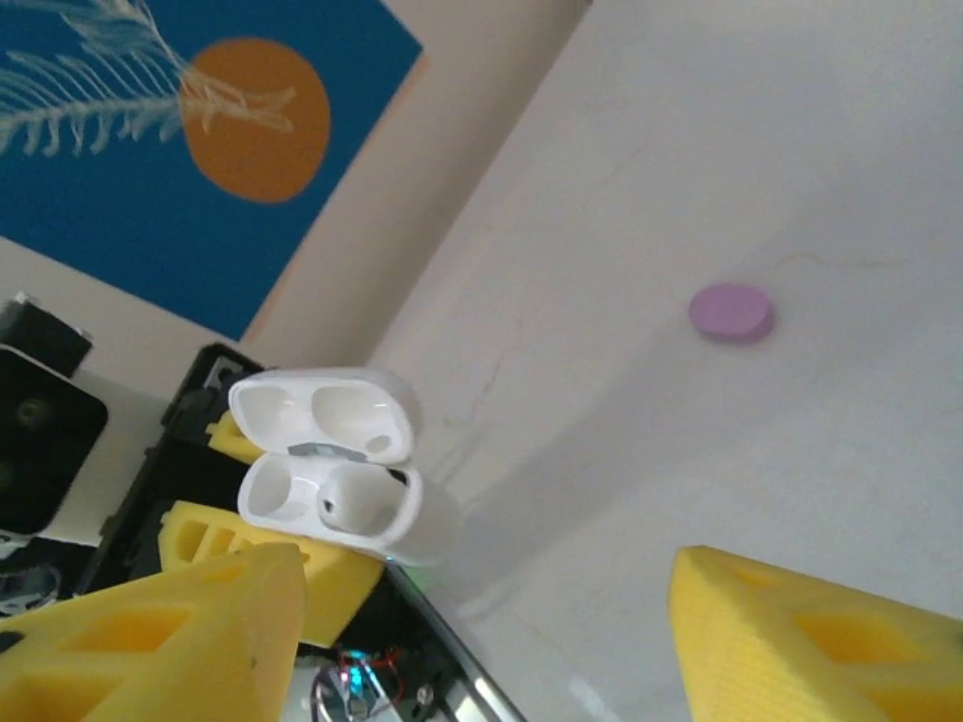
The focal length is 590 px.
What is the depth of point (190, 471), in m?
0.18
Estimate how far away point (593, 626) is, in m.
0.44
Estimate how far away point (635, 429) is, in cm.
47.7
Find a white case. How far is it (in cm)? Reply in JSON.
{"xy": [336, 480], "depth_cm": 12.8}
